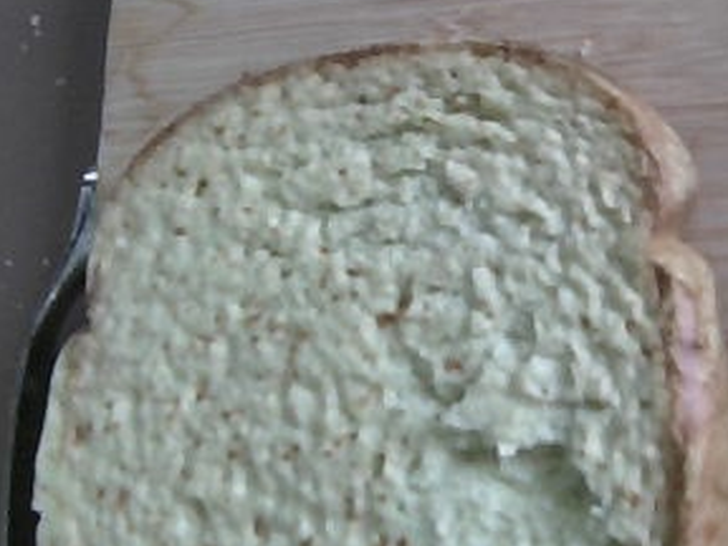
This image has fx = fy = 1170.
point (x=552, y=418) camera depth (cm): 15.6
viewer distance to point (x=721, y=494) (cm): 14.8
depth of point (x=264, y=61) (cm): 22.4
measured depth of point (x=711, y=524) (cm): 14.6
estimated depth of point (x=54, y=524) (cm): 18.6
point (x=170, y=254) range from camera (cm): 18.6
